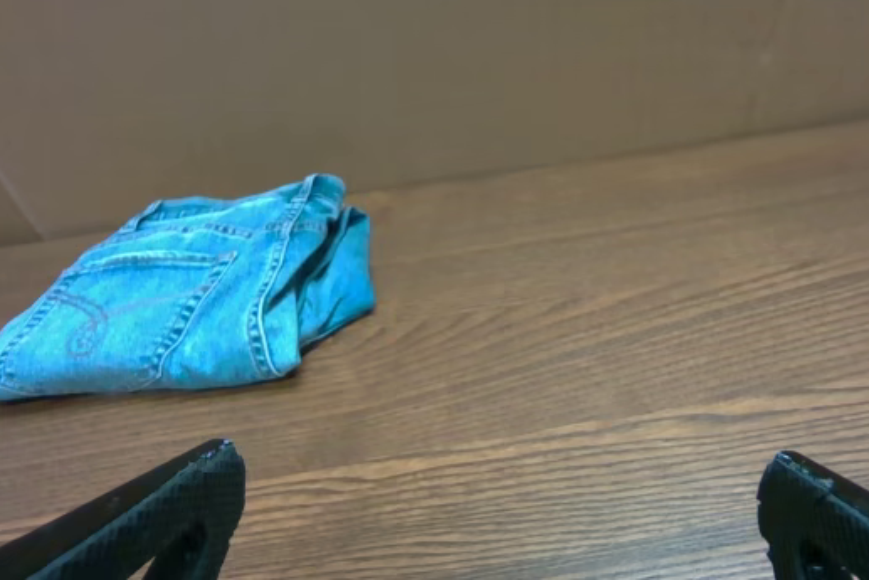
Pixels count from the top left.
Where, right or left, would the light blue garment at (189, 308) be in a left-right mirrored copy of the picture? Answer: right
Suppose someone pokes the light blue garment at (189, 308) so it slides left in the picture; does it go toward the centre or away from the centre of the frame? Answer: away from the centre
